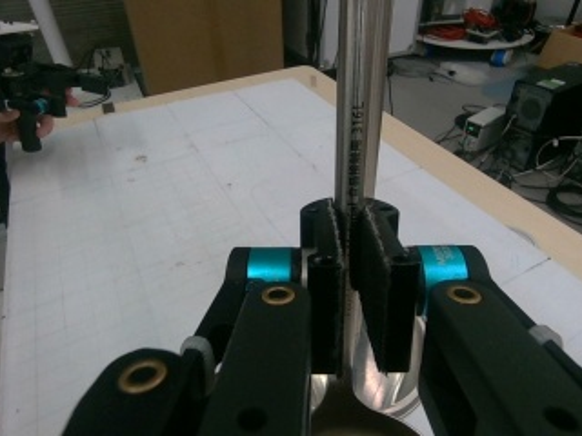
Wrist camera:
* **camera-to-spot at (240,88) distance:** 80.2 cm
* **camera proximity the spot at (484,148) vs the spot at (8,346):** the spot at (8,346)
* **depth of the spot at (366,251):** 9.3 cm
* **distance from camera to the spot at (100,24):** 238.1 cm
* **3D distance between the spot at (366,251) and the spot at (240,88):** 76.8 cm
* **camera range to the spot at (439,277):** 7.9 cm
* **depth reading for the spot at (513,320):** 6.1 cm
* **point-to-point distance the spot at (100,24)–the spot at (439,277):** 282.9 cm
